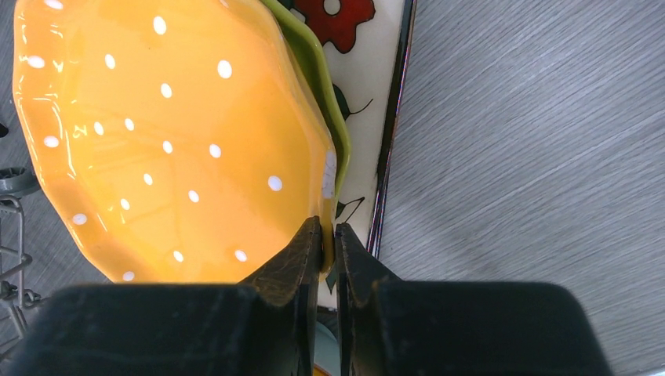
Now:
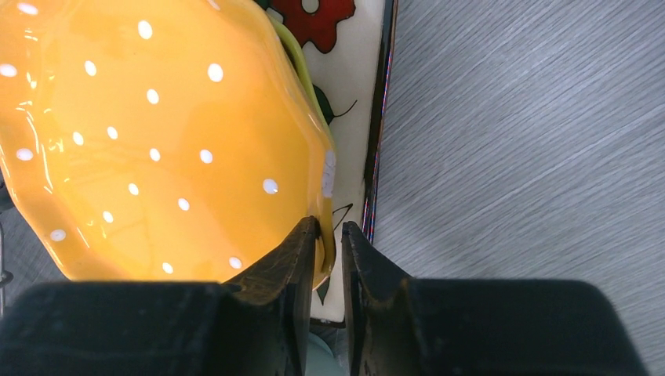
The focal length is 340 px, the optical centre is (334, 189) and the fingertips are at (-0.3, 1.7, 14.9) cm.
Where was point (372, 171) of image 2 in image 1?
[385, 166]
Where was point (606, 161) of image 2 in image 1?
[606, 163]
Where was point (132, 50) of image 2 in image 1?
[148, 45]
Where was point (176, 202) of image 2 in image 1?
[186, 194]
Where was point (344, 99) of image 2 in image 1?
[361, 98]
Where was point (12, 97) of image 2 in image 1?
[39, 88]
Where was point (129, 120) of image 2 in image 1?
[145, 112]
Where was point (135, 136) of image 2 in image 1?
[150, 128]
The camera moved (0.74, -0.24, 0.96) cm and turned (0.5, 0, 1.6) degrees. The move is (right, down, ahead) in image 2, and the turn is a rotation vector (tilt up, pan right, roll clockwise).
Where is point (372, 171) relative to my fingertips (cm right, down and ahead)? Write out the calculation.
In image 1: (385, 166)
Lens distortion: small
Without the rotation = (385, 166) rotated by (-0.5, 0, -1.6) degrees = (384, 168)
Disparity in x = 384 - 372 = 12 px
Pixels from centre = 384 - 334 = 50 px
Depth = (focal length × move right - pixels from centre × move ahead) / disparity = (340 × 0.74 - 50 × 0.96) / 12 = (251.6 - 48) / 12 = 203.6 / 12 = 17.0 cm
Right of the camera = (x - centre x) × depth / focal length = (372 - 334) × 17.0 / 340 = 1.9 cm
Down from the camera = (y - centre y) × depth / focal length = (171 - 189) × 17.0 / 340 = -0.9 cm
From the fingertips = (right, down, depth) - fingertips = (1.9, -0.9, 17.0) - (-0.3, 1.7, 14.9) = (2.2, -2.6, 2.1) cm
Between the fingers? no
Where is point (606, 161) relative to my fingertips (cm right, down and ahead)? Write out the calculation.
In image 1: (606, 163)
Lens distortion: small
Without the rotation = (606, 163) rotated by (-0.5, 0, -1.6) degrees = (605, 158)
Disparity in y = 158 - 161 = -3 px, too small to triangulate
Estimated depth ≈ 17.2 cm
Right of the camera ≈ 14.0 cm
Down from the camera ≈ -1.4 cm
From the fingertips = (right, down, depth) - fingertips = (14.0, -1.4, 17.2) - (-0.3, 1.7, 14.9) = (14.3, -3.1, 2.3) cm
Between the fingers? no
